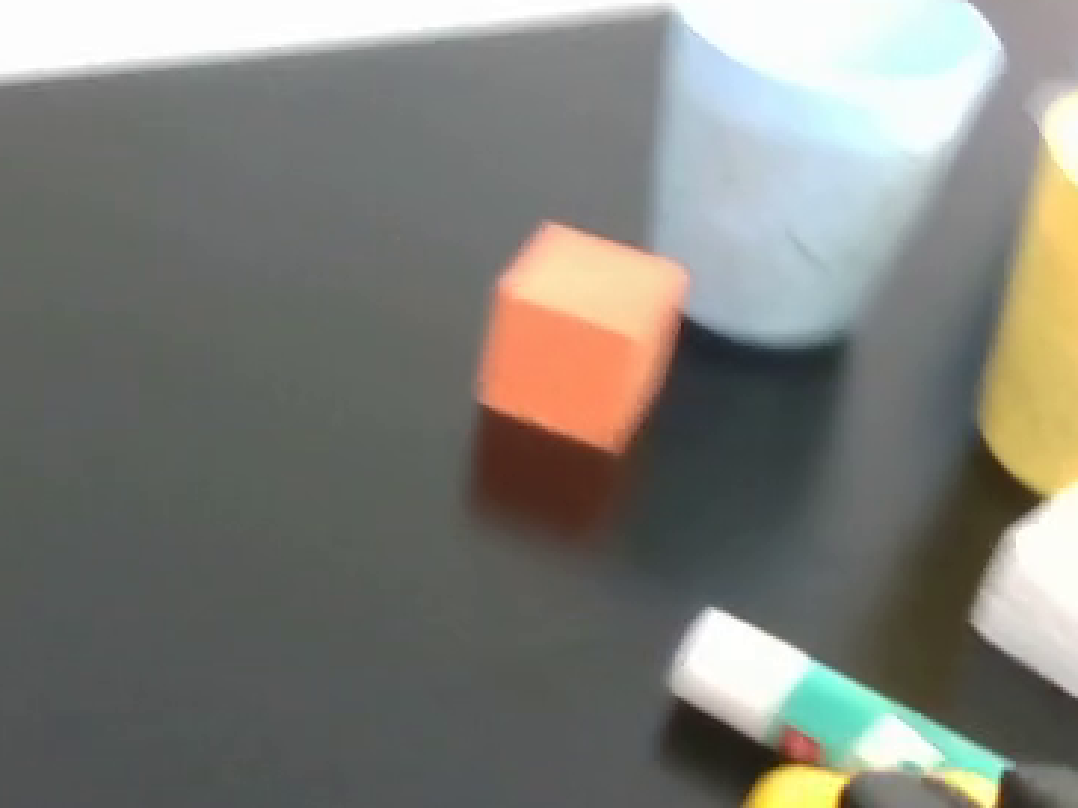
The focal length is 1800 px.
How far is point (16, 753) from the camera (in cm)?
35.9
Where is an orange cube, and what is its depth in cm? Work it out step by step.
Location: (581, 335)
Edge pixels: (546, 432), (610, 241)
Span in the image = √((610 − 546)² + (432 − 241)²) = 201 px
True span ≈ 5.0 cm
Depth = focal length × true span / span in the image = 1800 × 5.0 / 201 = 44.8 cm
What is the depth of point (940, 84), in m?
0.424
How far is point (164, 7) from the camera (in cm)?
62.6
